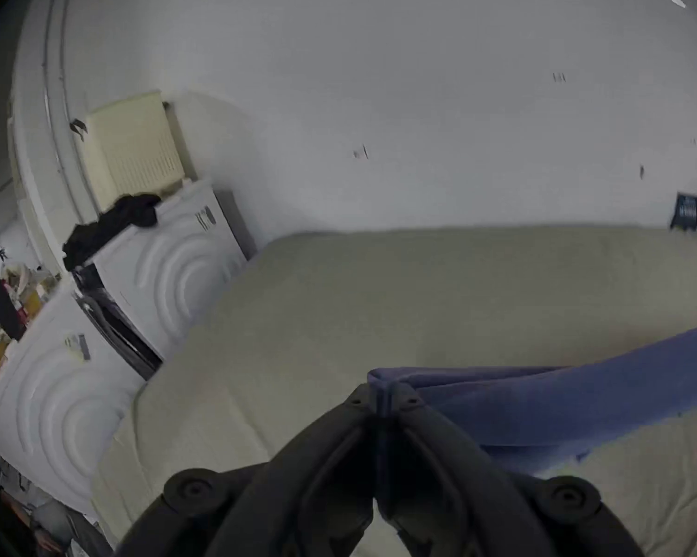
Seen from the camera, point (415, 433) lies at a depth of 74mm.
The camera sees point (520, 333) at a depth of 391mm.
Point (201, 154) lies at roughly 1011mm from the camera.
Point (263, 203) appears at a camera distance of 1063mm.
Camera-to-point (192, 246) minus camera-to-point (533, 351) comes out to 512mm.
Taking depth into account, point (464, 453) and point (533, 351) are 406mm apart.
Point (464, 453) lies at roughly 59mm from the camera.
